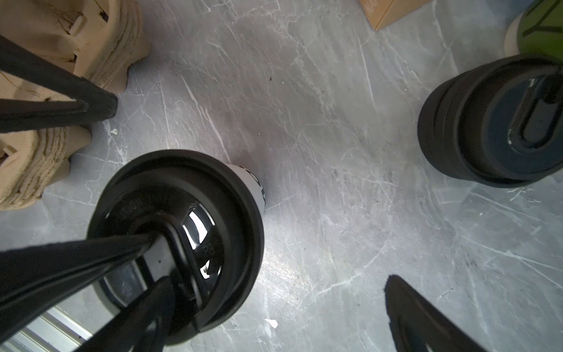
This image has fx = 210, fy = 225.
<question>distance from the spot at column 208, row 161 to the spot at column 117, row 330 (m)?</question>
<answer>0.064 meters</answer>
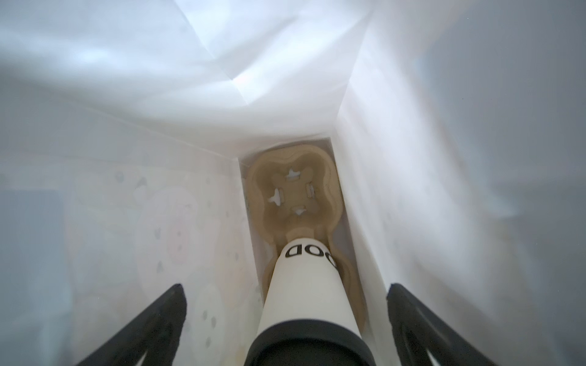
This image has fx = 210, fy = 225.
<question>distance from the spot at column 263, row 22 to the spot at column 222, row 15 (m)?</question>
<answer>0.013 meters</answer>
